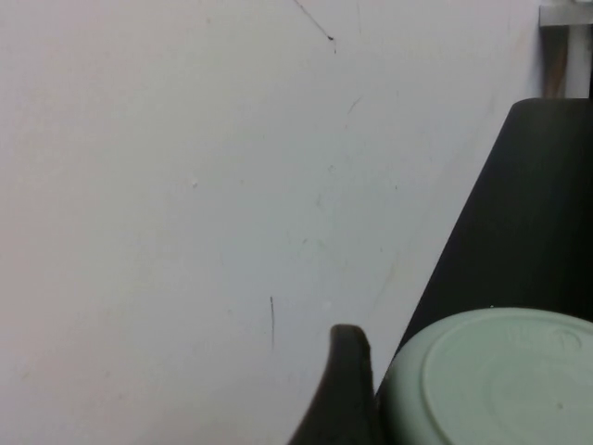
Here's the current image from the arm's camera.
1. Tell me how far into the scene the point at (196,303) sits, measured from the camera.
22.4 centimeters
2. Tell me how far into the scene the point at (171,92) sits, measured from the camera.
18.9 centimeters
3. Tell me how far into the scene the point at (120,37) sits, measured from the camera.
16.6 centimeters
